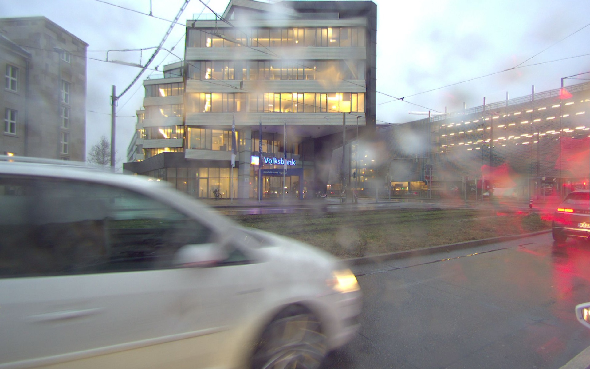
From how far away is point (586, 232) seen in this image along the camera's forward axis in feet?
27.3

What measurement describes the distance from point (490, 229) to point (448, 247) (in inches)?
148

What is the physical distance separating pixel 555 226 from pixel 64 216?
11.3 meters

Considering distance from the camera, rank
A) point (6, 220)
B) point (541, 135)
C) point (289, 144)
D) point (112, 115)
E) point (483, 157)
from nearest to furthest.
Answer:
point (6, 220) → point (112, 115) → point (289, 144) → point (541, 135) → point (483, 157)

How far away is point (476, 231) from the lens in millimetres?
9603

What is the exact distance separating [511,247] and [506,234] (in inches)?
72.0

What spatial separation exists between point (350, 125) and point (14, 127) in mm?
32171

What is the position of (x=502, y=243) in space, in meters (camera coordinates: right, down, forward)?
(5.60, 1.49, 8.26)

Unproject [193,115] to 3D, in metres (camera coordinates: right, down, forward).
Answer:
(-11.97, -7.88, 35.03)

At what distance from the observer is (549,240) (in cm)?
887

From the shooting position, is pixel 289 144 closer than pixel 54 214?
No

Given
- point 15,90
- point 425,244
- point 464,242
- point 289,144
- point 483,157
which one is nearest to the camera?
point 425,244

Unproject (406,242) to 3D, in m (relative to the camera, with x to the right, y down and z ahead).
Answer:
(2.73, 1.34, 7.60)

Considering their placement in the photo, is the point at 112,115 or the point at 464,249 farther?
the point at 112,115

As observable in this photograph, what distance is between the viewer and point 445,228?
10.4 meters

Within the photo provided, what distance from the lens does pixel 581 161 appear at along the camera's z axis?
67.1ft

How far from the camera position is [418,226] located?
1076 centimetres

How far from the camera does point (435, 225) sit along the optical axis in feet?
36.9

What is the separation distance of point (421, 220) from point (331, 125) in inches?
968

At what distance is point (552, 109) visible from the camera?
66.9 metres

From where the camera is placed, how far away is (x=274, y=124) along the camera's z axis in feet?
116

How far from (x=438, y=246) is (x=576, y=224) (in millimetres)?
4540
